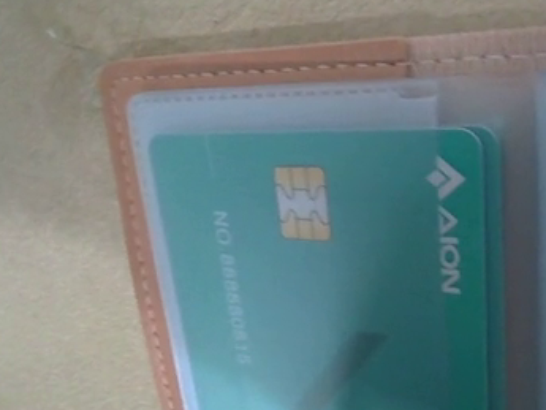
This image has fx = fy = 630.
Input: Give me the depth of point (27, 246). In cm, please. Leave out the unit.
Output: 14.9
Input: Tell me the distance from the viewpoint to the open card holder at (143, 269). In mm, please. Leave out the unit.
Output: 130
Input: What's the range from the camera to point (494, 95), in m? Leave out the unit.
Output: 0.079
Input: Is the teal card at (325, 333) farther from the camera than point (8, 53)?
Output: no
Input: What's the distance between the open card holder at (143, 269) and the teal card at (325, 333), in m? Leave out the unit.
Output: 0.048
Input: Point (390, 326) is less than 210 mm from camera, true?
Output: yes
